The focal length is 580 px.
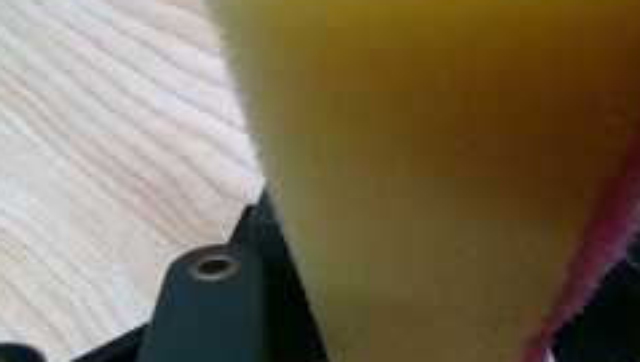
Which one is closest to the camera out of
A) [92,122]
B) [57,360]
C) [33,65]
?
[57,360]

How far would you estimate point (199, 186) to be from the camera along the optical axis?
162 mm

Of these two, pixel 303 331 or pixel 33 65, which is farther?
pixel 33 65

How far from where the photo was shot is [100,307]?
0.484 feet

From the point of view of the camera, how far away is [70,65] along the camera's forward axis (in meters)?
0.201

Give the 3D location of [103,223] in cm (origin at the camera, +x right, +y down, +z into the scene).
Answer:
(-5.7, 1.1, 16.1)

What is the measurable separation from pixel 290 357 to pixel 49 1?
0.194m

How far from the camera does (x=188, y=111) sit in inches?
7.04

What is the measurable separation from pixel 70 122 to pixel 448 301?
0.159 meters

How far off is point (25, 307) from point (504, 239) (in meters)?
0.138

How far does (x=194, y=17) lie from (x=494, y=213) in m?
0.179

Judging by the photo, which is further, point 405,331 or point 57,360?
point 57,360

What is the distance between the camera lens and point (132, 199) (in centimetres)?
16.4

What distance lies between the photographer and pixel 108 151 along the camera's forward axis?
17.6 centimetres

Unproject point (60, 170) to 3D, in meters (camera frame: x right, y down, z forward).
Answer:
(-0.074, -0.003, 0.175)

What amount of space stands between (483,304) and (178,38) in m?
0.167

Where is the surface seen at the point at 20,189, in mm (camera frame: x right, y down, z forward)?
(-84, 2, 174)

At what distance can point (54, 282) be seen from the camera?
0.154 meters

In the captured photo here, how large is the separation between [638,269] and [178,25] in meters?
0.170

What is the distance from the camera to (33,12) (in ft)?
0.728

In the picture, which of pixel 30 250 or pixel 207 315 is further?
pixel 30 250

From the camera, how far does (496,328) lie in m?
0.060

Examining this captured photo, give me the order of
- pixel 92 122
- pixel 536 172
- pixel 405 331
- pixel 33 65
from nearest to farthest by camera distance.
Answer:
pixel 536 172 → pixel 405 331 → pixel 92 122 → pixel 33 65
